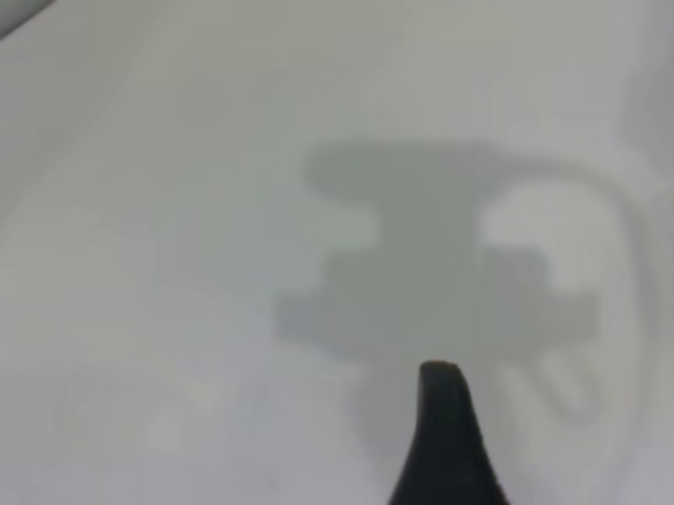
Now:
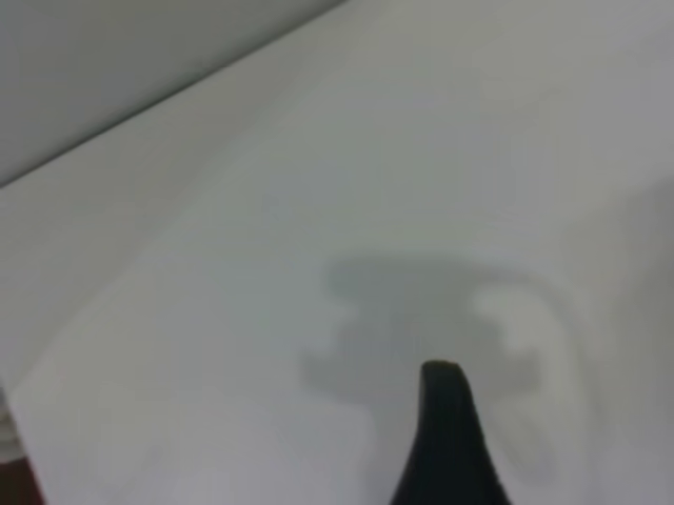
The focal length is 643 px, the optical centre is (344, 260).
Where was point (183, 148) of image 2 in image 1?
[21, 113]
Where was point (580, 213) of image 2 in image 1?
[591, 165]
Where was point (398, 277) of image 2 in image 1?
[342, 275]
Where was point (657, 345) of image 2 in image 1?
out of view
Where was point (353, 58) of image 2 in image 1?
out of view
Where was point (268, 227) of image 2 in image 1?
[153, 218]
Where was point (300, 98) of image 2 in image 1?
[177, 24]
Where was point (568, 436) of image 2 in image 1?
[586, 473]
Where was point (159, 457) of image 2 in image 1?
out of view
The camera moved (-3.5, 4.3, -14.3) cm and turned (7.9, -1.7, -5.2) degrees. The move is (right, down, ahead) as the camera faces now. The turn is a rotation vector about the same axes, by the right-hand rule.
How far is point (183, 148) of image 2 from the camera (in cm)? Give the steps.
Same point in image 1: (21, 113)
Lens distortion: small
Without the rotation = (21, 113) rotated by (-7.9, 1.7, 5.2) degrees = (62, 179)
Disparity in x = 62 - 183 = -121 px
Pixels from centre = 62 - 344 = -282 px
Depth = (focal length * move right - pixels from centre * move ahead) / disparity = (643 * (-3.5) - (-282) * (-14.3)) / (-121) = (-2250.5 - 4032.6) / (-121) = -6283.1 / (-121) = 51.9 cm
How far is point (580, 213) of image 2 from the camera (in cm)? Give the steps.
Same point in image 1: (591, 165)
Lens distortion: small
Without the rotation = (591, 165) rotated by (-7.9, 1.7, 5.2) degrees = (615, 277)
Disparity in y = 277 - 213 = 64 px
Pixels from centre = 277 - 260 = 17 px
Depth = (focal length * move down - pixels from centre * move ahead) / disparity = (643 * 4.3 - 17 * (-14.3)) / 64 = (2764.9 - (-243.1)) / 64 = 3008 / 64 = 47.0 cm
